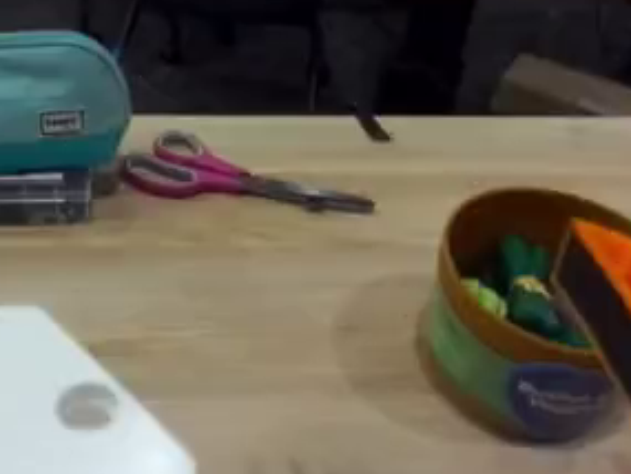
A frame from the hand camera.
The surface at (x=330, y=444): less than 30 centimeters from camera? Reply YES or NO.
NO
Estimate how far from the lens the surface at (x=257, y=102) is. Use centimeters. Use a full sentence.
Along the camera's viewing axis, the surface at (x=257, y=102) is 238.8 centimeters out.
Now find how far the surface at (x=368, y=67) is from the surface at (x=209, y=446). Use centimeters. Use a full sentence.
The vector from the surface at (x=209, y=446) to the surface at (x=368, y=67) has a length of 222.9 centimeters.
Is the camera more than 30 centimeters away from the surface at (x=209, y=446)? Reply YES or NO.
YES
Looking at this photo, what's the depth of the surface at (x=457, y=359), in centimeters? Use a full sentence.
From the lens, the surface at (x=457, y=359) is about 49.8 centimeters away.
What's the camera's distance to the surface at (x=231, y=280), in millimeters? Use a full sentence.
Seen from the camera, the surface at (x=231, y=280) lies at a depth of 590 millimeters.
